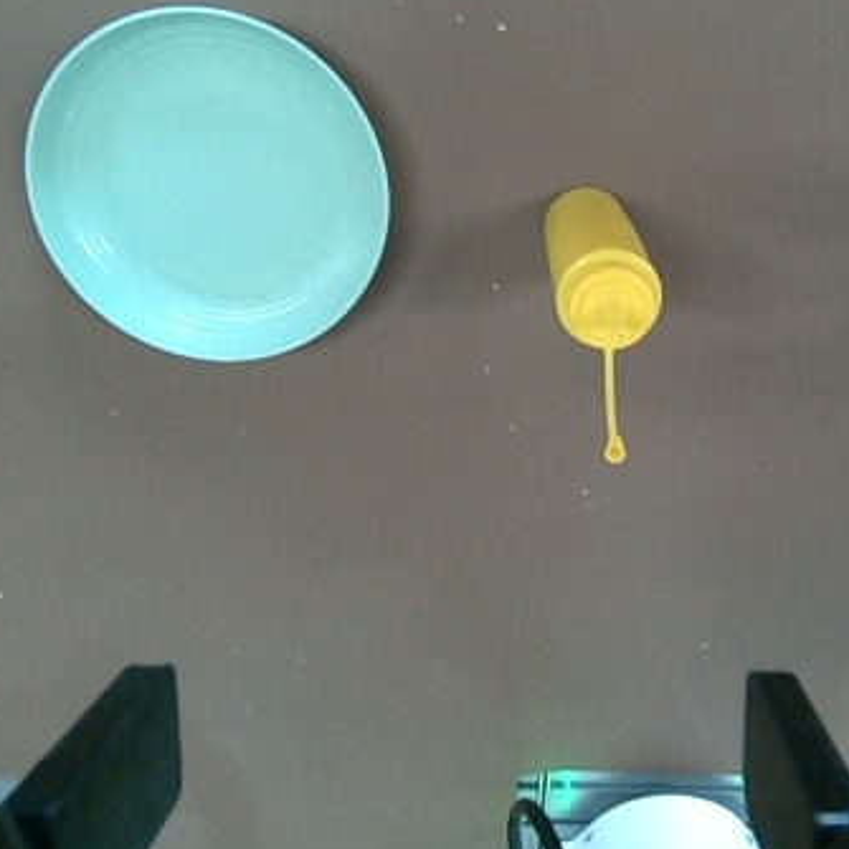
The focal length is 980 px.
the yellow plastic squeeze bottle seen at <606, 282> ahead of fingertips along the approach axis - 11 inches
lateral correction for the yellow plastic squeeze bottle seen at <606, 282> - right
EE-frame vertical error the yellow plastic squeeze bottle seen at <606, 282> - up: 2 inches
